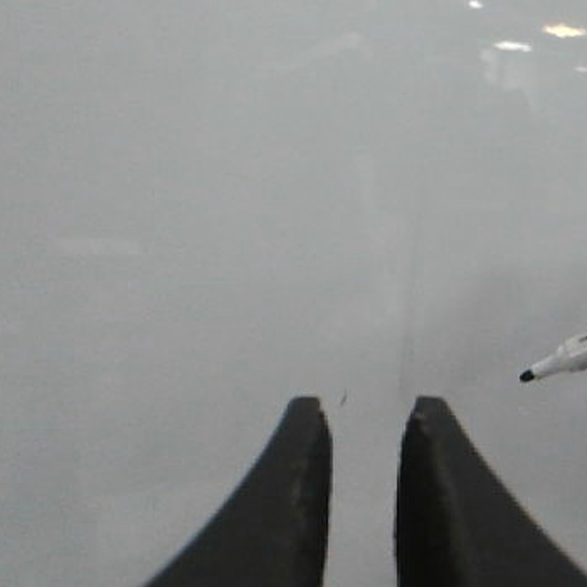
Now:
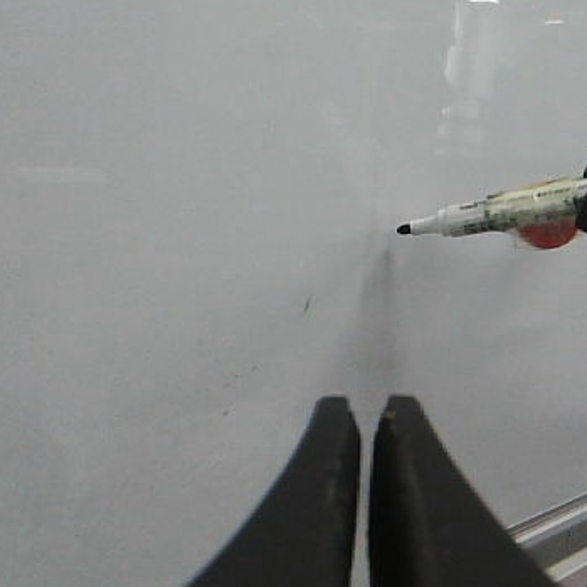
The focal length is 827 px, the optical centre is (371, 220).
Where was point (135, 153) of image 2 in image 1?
[171, 235]
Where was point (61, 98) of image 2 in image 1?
[99, 182]
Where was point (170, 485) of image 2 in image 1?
hidden
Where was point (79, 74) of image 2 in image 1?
[118, 158]
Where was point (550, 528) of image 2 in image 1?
out of view
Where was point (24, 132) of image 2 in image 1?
[62, 216]
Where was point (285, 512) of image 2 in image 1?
on the gripper
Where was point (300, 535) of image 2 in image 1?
on the gripper
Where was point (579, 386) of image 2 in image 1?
out of view
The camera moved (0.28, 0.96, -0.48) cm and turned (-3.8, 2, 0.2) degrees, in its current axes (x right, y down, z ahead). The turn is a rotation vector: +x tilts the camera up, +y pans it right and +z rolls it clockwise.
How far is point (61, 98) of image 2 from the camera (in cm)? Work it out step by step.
In image 1: (99, 182)
Lens distortion: small
With the camera's turn undone = (99, 182) rotated by (3.8, -2, -0.2) degrees = (65, 127)
Parallax in y = 127 - 98 = 29 px
Pixels from centre = 127 - 220 = -93 px
Depth = (focal length * move down - pixels from centre * move ahead) / parallax = (827 * 0.96 - (-93) * (-0.48)) / 29 = (793.92 - 44.64) / 29 = 749.28 / 29 = 25.8 cm
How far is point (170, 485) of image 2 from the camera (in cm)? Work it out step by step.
In image 1: hidden, so can't triangulate
Depth: about 32.8 cm
